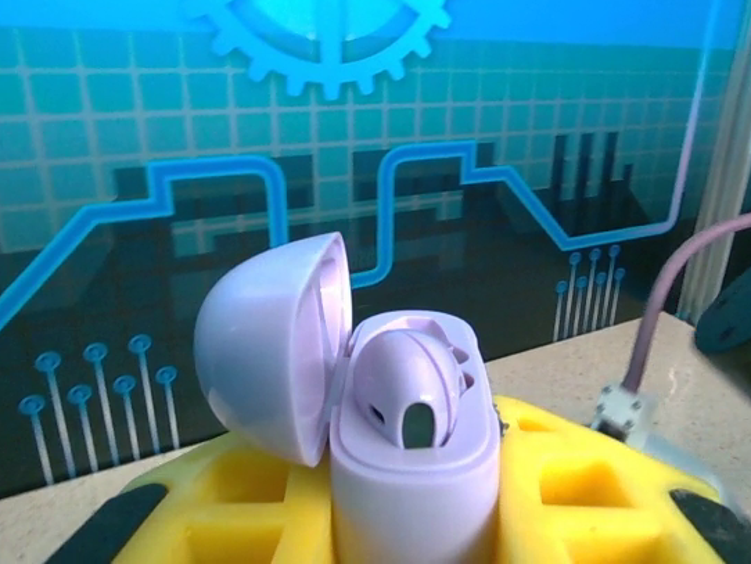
[request] For a person facing the camera, which one is on their right, the lid or the pale earbud seen at <410, 384>?
[reply] the lid
[request] Viewing this photo upside down, on which side of the lid does the pale earbud seen at <410, 384> appear: left or right?
[reply] left
